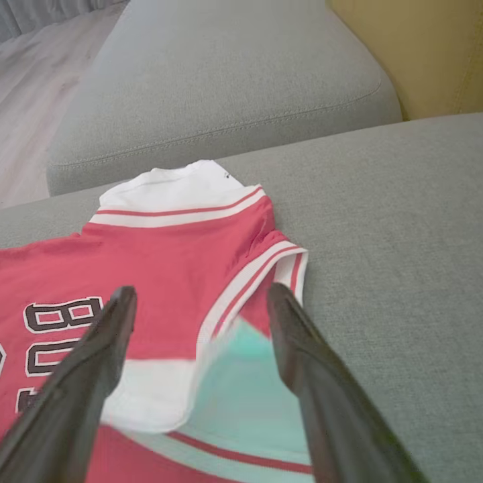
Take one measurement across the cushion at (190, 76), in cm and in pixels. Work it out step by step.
Real span ≈ 49.8 cm
Opposite edges: (72, 102), (358, 41)
Span in the image = √((358 − 72)² + (102 − 41)²) = 292 px
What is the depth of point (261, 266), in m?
0.22
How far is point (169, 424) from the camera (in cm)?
17.2
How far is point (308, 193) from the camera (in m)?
0.28
